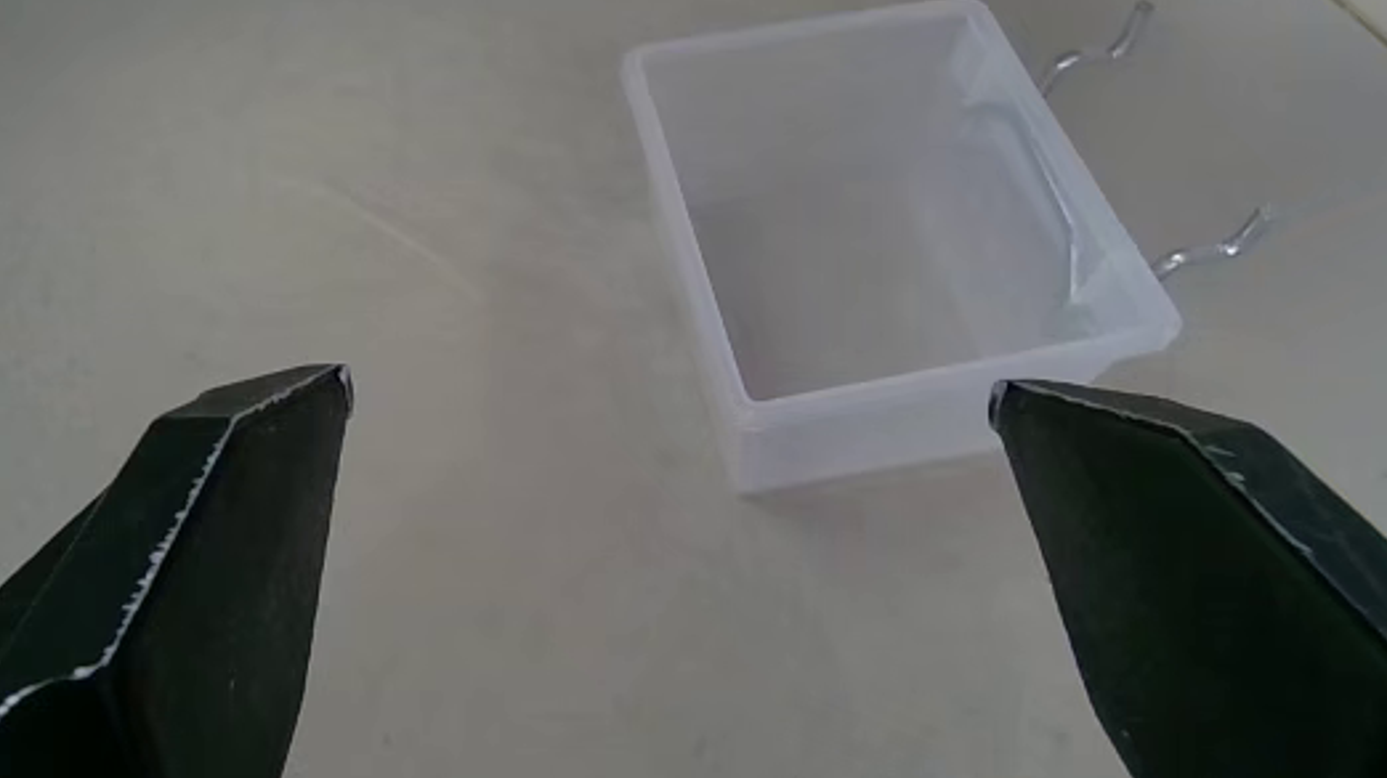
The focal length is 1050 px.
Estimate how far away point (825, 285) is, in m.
0.222
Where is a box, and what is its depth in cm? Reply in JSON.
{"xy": [888, 242], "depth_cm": 22.9}
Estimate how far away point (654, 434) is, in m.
0.202
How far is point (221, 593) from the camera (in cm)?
7.0
